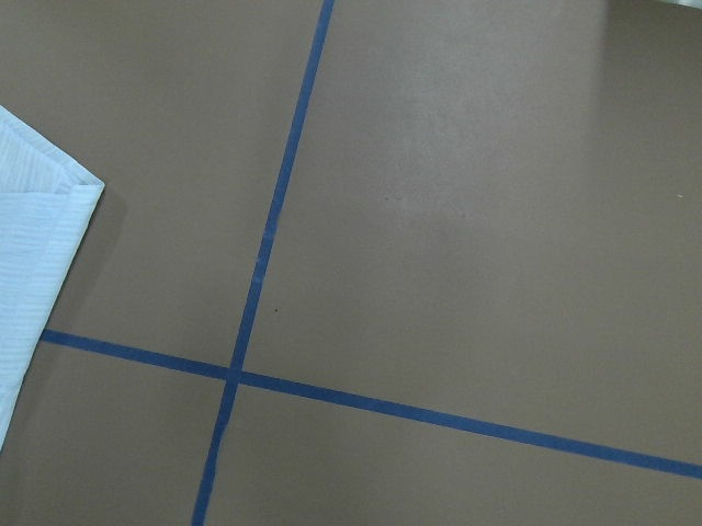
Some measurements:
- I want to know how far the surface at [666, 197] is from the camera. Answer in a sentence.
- Measured from the camera, the surface at [666, 197] is 426 mm away.
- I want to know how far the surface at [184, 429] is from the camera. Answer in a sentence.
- Measured from the camera, the surface at [184, 429] is 394 mm away.
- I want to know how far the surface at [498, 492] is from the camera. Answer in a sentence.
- Measured from the camera, the surface at [498, 492] is 383 mm away.
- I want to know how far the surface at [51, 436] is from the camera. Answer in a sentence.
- Measured from the camera, the surface at [51, 436] is 393 mm away.
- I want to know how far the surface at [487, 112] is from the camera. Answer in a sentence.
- Measured from the camera, the surface at [487, 112] is 442 mm away.
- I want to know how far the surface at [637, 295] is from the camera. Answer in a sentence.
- Measured from the camera, the surface at [637, 295] is 411 mm away.
